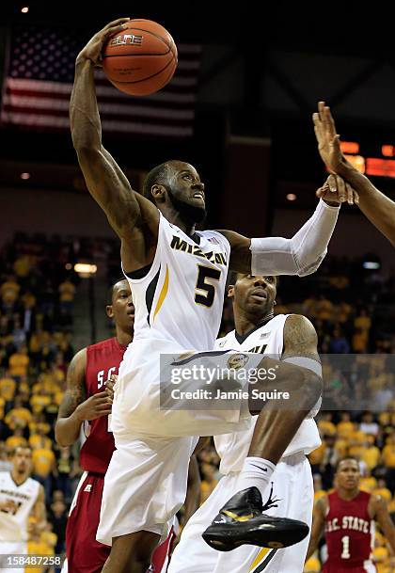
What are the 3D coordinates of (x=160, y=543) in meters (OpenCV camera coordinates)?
(-0.20, 1.35, 4.84)

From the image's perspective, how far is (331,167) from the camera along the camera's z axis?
15.7ft

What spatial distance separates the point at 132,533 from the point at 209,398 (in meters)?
0.87

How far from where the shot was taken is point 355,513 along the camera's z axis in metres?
8.53

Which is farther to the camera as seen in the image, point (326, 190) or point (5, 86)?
point (5, 86)

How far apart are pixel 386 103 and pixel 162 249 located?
15.2 metres

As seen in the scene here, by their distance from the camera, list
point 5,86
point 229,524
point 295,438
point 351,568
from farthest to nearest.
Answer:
point 5,86 → point 351,568 → point 295,438 → point 229,524

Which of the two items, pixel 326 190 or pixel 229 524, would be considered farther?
pixel 326 190

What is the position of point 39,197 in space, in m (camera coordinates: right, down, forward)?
(-3.72, -2.10, 21.58)

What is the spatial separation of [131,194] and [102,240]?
16.3m

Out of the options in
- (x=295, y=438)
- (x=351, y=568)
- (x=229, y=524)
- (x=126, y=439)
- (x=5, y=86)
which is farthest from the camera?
(x=5, y=86)

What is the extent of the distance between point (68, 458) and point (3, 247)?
28.6ft

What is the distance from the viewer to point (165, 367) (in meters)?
4.11

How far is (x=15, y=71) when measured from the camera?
1587 cm

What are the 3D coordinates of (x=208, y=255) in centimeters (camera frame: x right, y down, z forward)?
(5, -16, 461)

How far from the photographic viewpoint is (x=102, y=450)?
560 cm

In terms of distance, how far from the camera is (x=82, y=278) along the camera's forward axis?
18641 mm

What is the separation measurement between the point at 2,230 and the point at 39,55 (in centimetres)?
571

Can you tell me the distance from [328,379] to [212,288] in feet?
24.9

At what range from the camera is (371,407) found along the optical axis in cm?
1491

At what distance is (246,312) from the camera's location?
5824mm

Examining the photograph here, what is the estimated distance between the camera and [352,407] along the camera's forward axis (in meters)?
14.4
